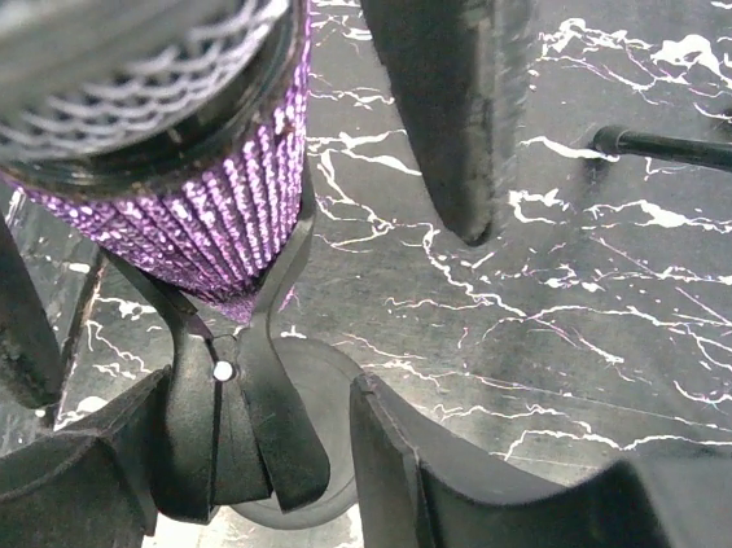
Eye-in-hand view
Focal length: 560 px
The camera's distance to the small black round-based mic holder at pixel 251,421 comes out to 129 mm.
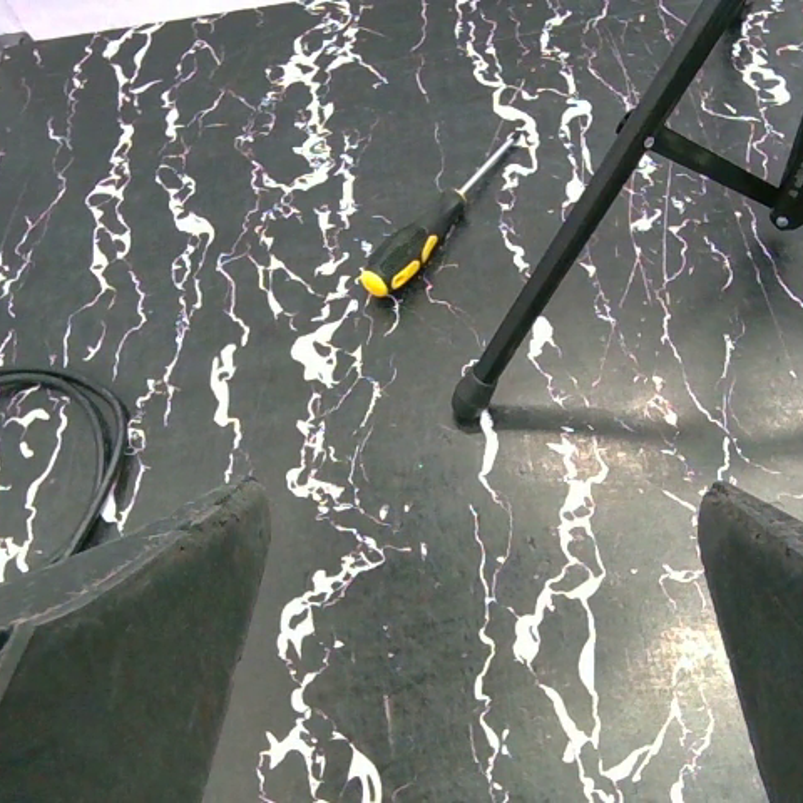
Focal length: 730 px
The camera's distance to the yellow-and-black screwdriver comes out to 407 mm.
